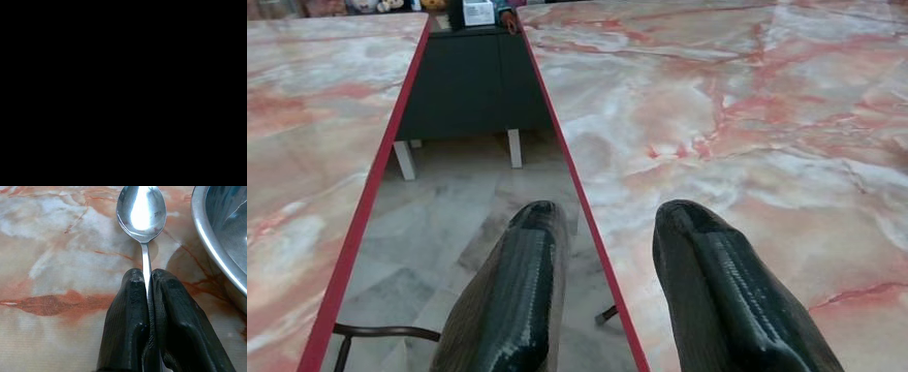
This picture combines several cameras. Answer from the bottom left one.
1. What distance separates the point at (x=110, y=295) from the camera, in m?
Somewhere near 0.114 m.
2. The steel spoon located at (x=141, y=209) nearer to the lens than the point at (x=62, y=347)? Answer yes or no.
no
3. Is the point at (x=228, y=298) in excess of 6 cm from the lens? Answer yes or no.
yes
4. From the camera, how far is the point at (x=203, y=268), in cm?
Roughly 12.3 cm.
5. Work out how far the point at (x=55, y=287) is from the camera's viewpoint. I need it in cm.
Roughly 12.0 cm.
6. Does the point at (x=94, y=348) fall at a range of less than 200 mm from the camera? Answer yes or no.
yes
